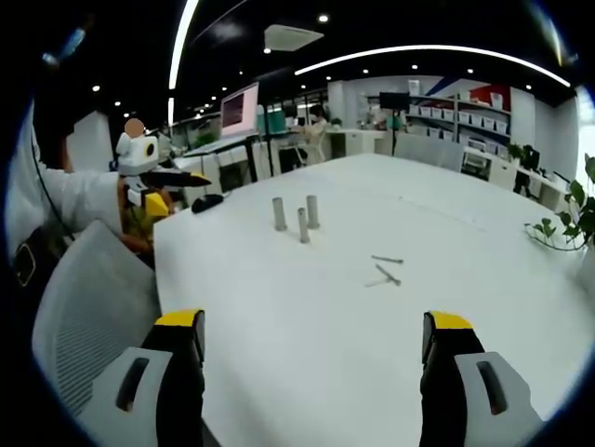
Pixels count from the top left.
(1) How far into the scene is the point at (x=382, y=111), counting from the camera?
Solution: Roughly 148in.
(2) Is the point at (x=402, y=155) or the point at (x=295, y=339) the nearer one?
Solution: The point at (x=295, y=339) sits closer.
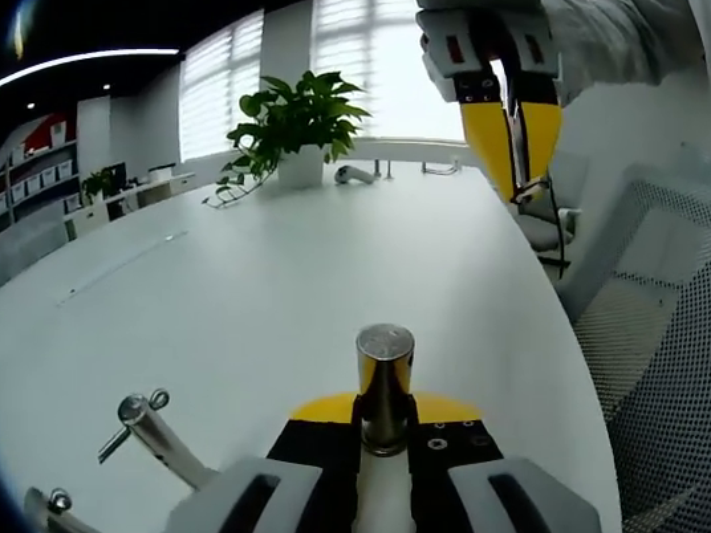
(3) How far into the scene is the point at (x=243, y=378), counting from the camera?
Solution: Roughly 6in.
(4) Is the point at (x=189, y=125) or the point at (x=183, y=219) the nearer one?
Solution: The point at (x=183, y=219) sits closer.
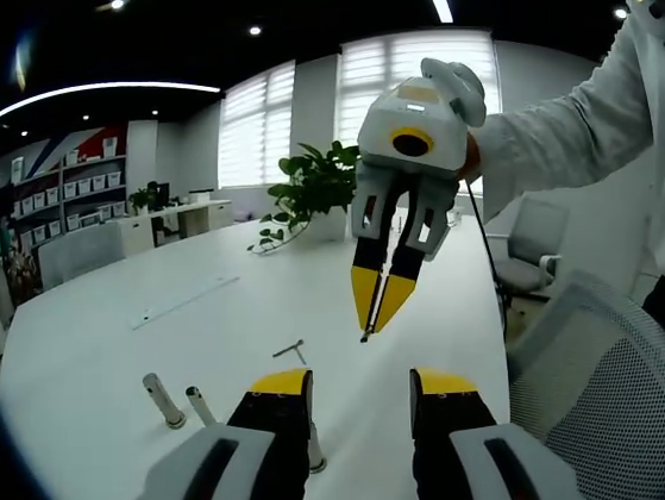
(5) How far into the scene is the point at (x=289, y=237), counting from the camera?
Solution: Roughly 36in.
(6) Is the point at (x=501, y=373) or the point at (x=225, y=318) the nearer one?
Solution: The point at (x=501, y=373) sits closer.
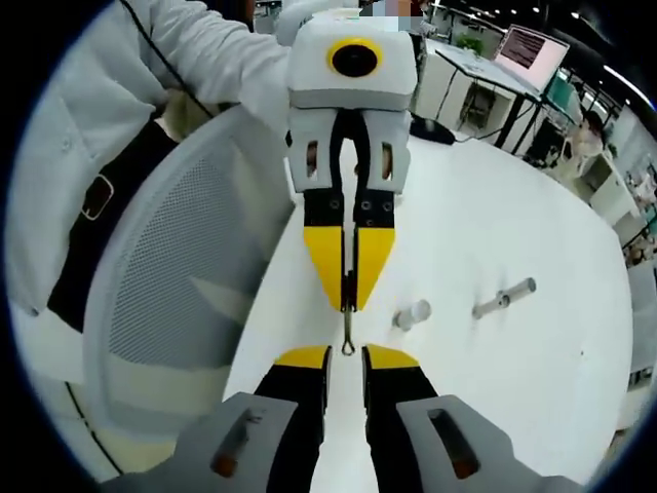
(7) How far into the scene is the point at (x=341, y=81), counting from the camera?
Solution: Roughly 4in.
